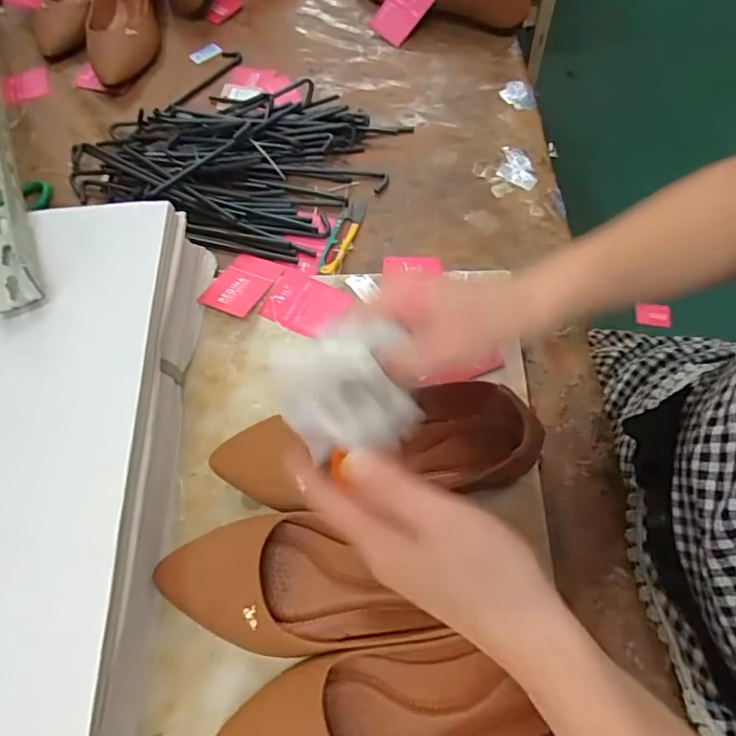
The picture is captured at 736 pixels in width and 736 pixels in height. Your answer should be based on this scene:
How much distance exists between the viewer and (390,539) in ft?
0.84

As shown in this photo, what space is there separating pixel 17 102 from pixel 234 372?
0.50m

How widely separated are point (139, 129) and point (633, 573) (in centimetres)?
65.4

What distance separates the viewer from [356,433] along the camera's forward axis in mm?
288

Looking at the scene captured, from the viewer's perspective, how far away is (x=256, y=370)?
0.45 meters

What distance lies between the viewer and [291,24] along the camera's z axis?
665 mm

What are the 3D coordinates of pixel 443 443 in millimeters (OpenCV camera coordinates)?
(57, 56, 407)

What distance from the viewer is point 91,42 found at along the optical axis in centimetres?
61.2

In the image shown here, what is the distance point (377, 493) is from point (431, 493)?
2.6 cm

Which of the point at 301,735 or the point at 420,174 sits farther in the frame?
the point at 420,174

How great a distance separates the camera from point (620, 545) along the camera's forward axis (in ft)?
1.29

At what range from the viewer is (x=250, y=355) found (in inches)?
17.98

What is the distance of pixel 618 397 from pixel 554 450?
0.394ft

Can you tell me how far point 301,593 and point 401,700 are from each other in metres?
0.09

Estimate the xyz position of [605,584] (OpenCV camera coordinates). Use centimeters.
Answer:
(16.7, 15.1, 38.3)

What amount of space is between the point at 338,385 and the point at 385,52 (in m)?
0.54

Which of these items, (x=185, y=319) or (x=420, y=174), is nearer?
(x=185, y=319)

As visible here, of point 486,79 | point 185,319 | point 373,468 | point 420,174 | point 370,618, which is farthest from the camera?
point 486,79

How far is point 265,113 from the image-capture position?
1.786 ft

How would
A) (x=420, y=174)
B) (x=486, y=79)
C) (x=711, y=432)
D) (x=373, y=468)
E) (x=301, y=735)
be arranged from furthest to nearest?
(x=486, y=79)
(x=420, y=174)
(x=301, y=735)
(x=711, y=432)
(x=373, y=468)

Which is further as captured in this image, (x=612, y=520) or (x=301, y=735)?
(x=612, y=520)

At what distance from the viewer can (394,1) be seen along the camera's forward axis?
62.6cm

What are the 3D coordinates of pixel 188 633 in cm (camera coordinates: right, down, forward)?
(-12.8, 18.6, 38.0)
